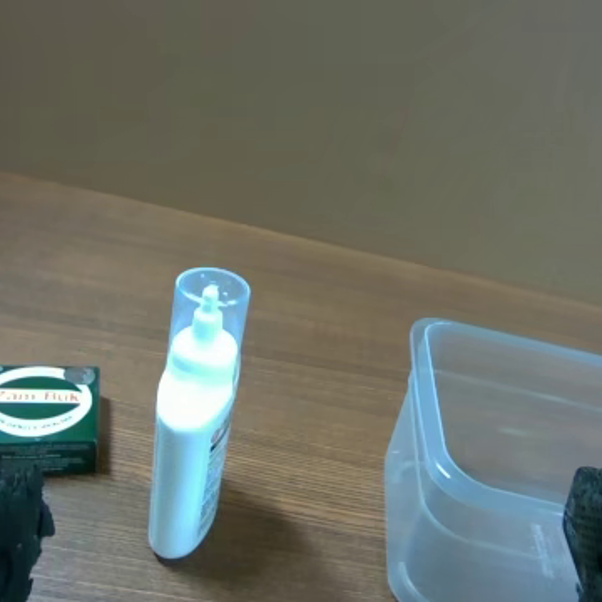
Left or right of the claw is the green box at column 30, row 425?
Should be left.
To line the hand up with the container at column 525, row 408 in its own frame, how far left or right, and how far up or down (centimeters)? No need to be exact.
Move the gripper 13cm right and 13cm down.
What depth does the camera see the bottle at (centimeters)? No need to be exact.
Approximately 21cm.
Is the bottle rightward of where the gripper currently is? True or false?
false
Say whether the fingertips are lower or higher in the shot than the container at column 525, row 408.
The fingertips are lower in the shot.
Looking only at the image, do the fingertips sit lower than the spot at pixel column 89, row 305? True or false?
True.
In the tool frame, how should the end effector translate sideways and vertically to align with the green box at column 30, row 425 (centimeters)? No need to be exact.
You'd move 14cm left and 11cm down.
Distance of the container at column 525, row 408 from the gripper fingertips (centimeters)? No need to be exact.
It's 27cm.
